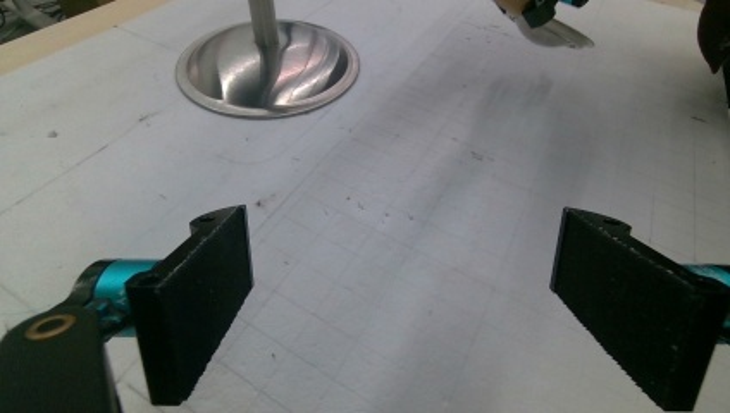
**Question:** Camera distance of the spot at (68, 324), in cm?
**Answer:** About 6.1 centimeters from the camera.

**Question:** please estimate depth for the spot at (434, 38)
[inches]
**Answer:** Estimated at 14.3 inches.

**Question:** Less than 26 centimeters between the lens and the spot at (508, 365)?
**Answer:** Yep.

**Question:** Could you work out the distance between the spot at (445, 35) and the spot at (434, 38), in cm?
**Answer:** I'd say 1.5 centimeters.

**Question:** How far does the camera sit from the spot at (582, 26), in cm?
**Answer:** Looks like 40.3 centimeters.

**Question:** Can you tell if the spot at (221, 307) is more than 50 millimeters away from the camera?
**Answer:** Yep.

